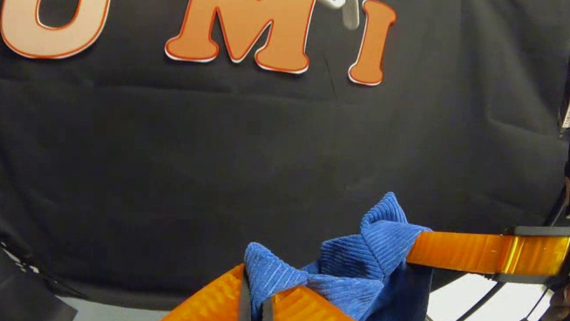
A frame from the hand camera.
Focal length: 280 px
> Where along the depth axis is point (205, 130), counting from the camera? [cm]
61.5 centimetres.
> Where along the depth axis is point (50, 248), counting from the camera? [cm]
61.3 centimetres.
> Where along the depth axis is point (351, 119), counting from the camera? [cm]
69.1 centimetres.
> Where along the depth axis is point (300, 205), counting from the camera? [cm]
80.5 centimetres.
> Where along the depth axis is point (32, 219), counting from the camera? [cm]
55.1 centimetres.
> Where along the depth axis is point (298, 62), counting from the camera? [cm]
60.1 centimetres.
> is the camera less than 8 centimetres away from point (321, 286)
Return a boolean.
False
